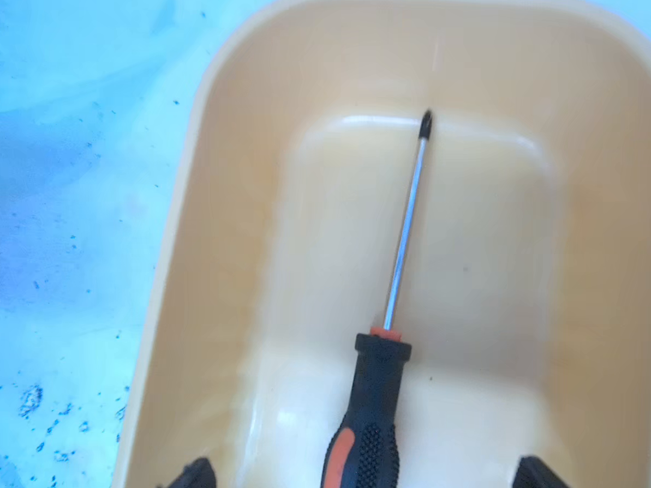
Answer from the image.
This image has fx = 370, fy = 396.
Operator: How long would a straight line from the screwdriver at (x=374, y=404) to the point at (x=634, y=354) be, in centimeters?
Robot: 9.7 cm or so.
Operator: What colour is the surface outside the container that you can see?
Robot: Light blue
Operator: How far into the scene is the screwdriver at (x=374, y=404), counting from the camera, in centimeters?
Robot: The depth is 15.4 cm.
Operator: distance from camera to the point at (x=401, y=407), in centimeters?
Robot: Roughly 16.9 cm from the viewpoint.
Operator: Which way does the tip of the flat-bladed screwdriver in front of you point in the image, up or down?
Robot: It points up, but its tip looks pointed and cross-shaped rather than flat-bladed.
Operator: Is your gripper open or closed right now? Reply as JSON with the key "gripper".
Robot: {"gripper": "open"}
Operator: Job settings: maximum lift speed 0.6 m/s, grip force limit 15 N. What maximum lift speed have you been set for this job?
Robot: 0.6 m/s
